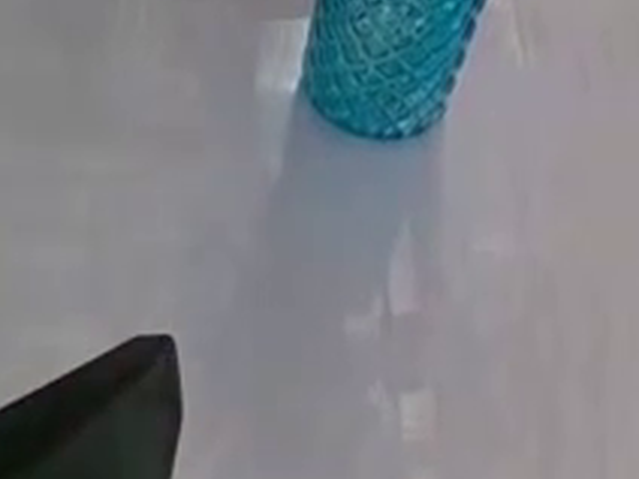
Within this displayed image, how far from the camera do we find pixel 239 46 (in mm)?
369

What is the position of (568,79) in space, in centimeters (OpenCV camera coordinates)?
(10.2, -6.5, 39.0)

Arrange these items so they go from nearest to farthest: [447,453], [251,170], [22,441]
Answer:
[22,441], [447,453], [251,170]

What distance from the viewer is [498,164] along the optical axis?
13.95 inches

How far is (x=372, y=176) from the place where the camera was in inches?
13.44

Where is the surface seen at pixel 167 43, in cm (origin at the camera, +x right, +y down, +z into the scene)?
(-5.5, -7.2, 36.4)

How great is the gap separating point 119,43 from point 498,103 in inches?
5.67

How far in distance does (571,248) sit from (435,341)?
6.7 cm

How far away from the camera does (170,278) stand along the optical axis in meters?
0.303

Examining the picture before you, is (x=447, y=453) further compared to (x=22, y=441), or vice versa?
(x=447, y=453)

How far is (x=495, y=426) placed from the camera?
0.290 metres

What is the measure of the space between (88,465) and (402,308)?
0.232m

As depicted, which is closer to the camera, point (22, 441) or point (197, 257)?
point (22, 441)

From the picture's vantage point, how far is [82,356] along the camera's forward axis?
0.284 m

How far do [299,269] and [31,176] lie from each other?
0.091 metres

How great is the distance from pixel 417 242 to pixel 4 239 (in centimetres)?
13.0

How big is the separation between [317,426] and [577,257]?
0.374 ft

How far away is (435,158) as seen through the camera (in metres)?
0.351

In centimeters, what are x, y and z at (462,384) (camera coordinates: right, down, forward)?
(4.4, 4.4, 29.7)

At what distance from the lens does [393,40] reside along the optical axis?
1.047 ft

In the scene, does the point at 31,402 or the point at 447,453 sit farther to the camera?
the point at 447,453

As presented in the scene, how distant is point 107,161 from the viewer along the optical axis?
1.072 ft

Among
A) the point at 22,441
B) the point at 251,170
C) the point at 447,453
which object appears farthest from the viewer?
the point at 251,170
